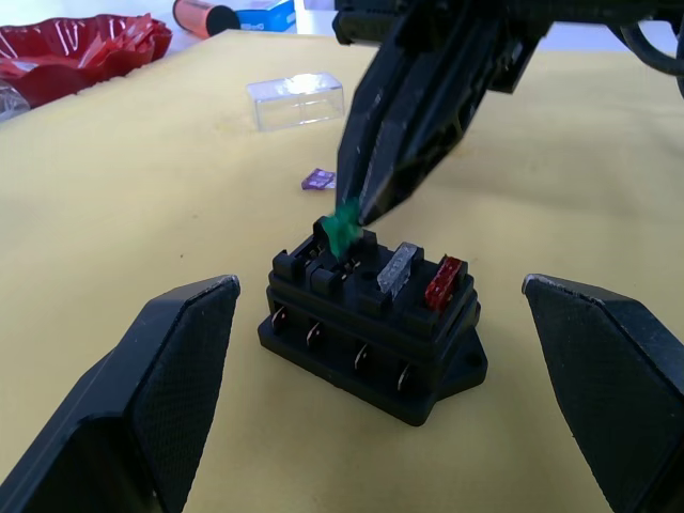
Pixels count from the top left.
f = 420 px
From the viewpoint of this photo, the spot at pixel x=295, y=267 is 137 millimetres away.
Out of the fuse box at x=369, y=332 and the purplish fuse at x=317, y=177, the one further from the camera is the purplish fuse.
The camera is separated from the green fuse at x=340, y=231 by 134 millimetres.
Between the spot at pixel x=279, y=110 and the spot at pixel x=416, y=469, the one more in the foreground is the spot at pixel x=416, y=469.
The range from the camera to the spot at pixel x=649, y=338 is 66 millimetres.
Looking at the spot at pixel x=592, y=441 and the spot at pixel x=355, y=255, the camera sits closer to the spot at pixel x=592, y=441.
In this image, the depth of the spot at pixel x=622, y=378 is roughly 67 millimetres.
